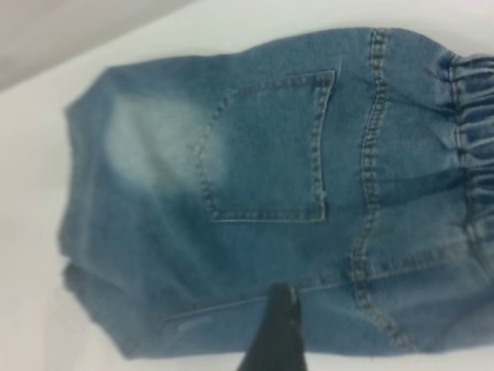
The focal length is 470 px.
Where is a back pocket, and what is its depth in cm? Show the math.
Pixel: (258, 152)
Edge pixels: (265, 82), (265, 221)
Size in pixels = 221 - 82 = 139 px
Physical size ≈ 11.6 cm
Depth = focal length · physical size / size in pixels = 470 · 11.6 / 139 = 39.2 cm
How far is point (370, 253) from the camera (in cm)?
29.8
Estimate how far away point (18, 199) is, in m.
0.670
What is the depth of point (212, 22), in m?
0.479
